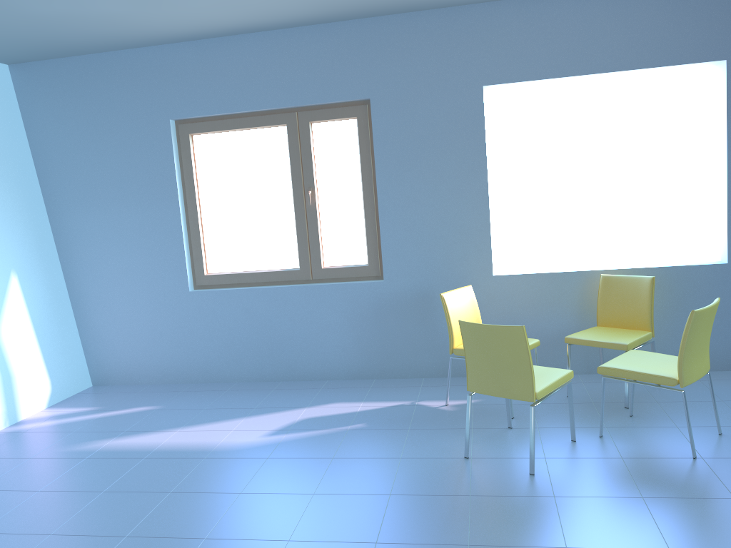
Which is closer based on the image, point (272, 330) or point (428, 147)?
point (428, 147)

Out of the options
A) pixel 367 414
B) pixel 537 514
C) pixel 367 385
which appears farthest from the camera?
pixel 367 385

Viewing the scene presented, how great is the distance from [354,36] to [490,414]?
2619 mm

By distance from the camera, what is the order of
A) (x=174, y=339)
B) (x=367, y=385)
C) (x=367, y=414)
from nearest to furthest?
(x=367, y=414)
(x=367, y=385)
(x=174, y=339)

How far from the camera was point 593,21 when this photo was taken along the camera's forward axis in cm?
400

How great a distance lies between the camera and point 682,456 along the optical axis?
297cm

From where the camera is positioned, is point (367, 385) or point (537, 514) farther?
point (367, 385)

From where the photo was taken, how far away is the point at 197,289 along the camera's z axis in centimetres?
481

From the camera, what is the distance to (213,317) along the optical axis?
474 cm

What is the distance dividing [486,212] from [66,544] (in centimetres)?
305

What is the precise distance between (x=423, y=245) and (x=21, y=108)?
320 centimetres

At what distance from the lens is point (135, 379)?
4.93m

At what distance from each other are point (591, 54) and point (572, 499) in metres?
2.77

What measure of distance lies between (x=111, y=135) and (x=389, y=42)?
2.15 meters

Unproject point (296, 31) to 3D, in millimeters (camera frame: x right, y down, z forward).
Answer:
(-472, -1660, 4337)

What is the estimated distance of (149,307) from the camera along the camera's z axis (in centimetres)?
482

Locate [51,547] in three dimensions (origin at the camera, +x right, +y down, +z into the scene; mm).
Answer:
(-1290, 1123, 2596)

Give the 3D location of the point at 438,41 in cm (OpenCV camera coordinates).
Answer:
(48, -154, 418)

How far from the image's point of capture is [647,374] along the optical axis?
3.04m

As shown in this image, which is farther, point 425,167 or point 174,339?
point 174,339

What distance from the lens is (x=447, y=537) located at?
2440mm

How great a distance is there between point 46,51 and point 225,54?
126cm

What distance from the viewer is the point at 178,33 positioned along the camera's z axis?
14.0ft
